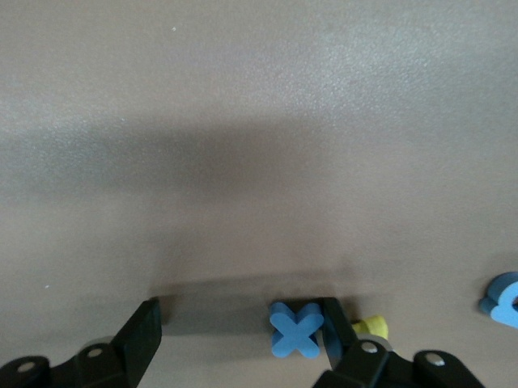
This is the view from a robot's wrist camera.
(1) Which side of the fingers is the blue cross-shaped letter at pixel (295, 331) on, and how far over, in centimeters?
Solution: right by 2.6 centimeters
